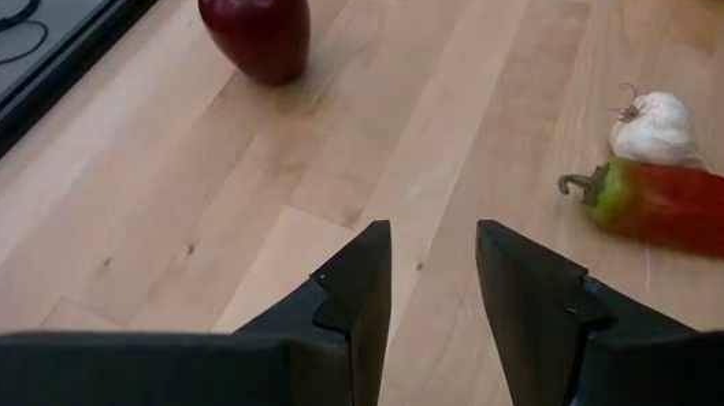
(1) If the photo were flipped vertically, which side would the red chili at pixel 676,207 be on, right or left?
Solution: right
(2) From the camera's view, is it false that the garlic at pixel 652,131 is to the right of the gripper?
Solution: no
(3) Which side of the frame should the arm head for if it wants to avoid the garlic at pixel 652,131: right or left?
Solution: left
(4) Suppose the image is a map with north at the top. Is the red chili at pixel 676,207 north of the garlic at pixel 652,131?
Solution: no
